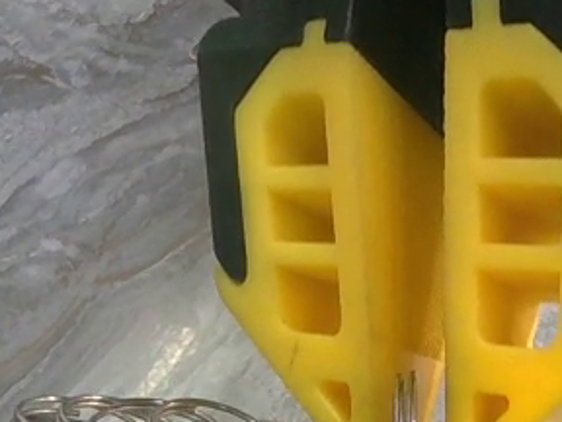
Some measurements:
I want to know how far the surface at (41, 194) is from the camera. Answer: 31.0cm.
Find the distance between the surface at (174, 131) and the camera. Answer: 33.0cm.
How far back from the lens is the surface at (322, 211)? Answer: 11.3cm.
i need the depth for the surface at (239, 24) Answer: 11.3cm.
